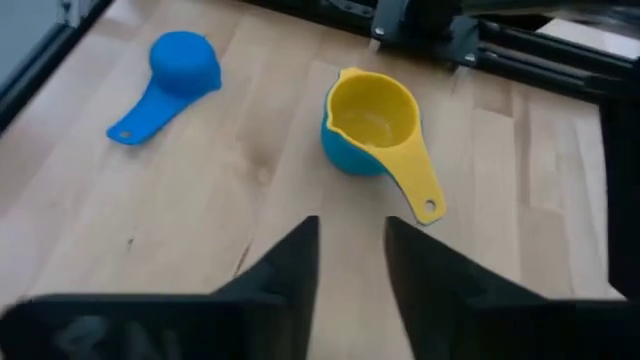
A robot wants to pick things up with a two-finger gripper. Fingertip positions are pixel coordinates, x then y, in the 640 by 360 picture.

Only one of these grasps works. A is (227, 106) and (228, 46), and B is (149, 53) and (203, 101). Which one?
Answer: B

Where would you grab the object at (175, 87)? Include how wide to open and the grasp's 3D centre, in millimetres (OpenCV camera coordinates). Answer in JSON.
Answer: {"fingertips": [[145, 57], [204, 101]], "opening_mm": 81, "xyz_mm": [-143, -98, 314]}

